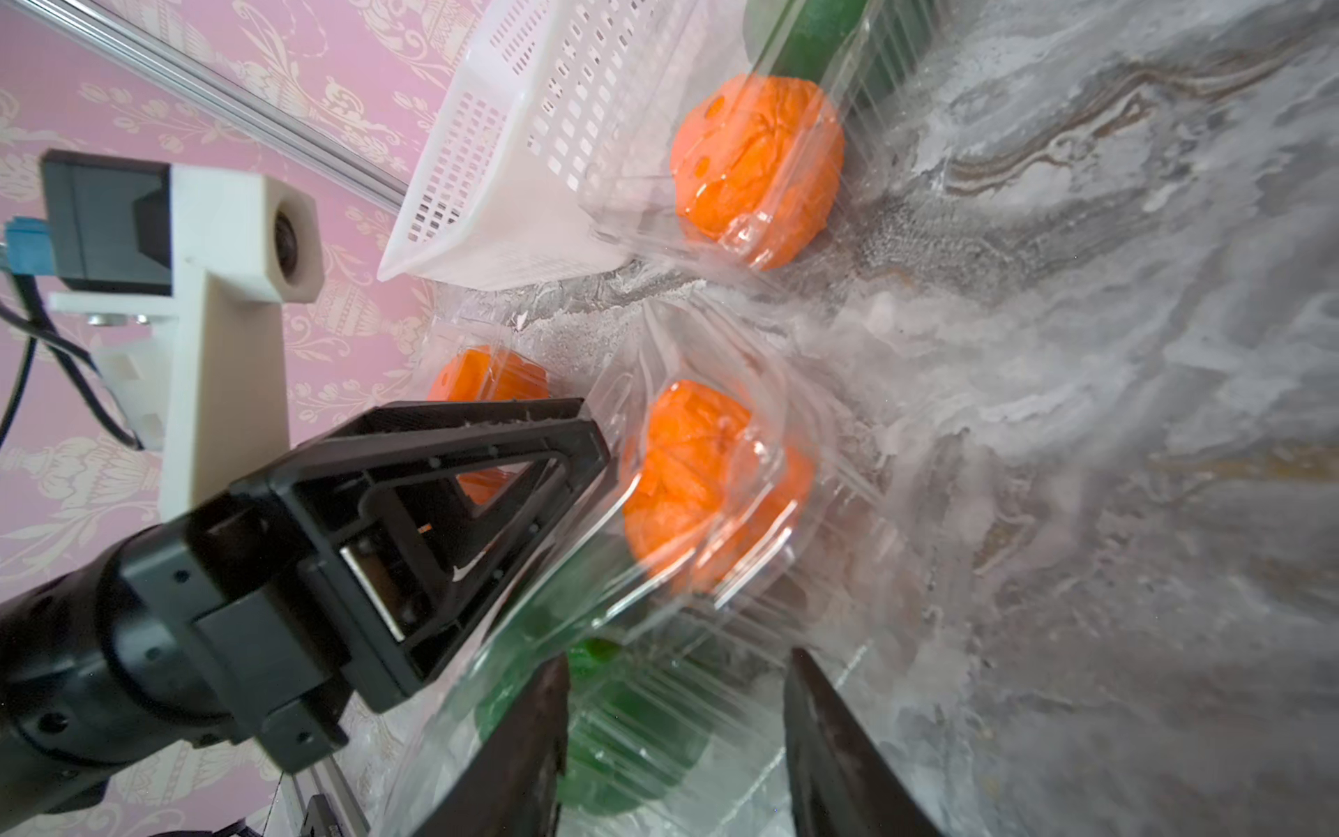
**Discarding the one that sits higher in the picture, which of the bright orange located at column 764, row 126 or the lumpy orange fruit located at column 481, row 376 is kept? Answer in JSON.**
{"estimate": "the lumpy orange fruit"}

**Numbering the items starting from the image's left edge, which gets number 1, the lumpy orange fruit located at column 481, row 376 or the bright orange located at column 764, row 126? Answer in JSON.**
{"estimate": "the lumpy orange fruit"}

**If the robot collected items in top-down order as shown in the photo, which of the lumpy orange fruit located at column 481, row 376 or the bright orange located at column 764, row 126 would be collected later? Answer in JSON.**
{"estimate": "the lumpy orange fruit"}

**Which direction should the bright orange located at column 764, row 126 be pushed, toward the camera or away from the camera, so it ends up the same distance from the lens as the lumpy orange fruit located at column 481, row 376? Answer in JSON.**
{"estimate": "away from the camera"}

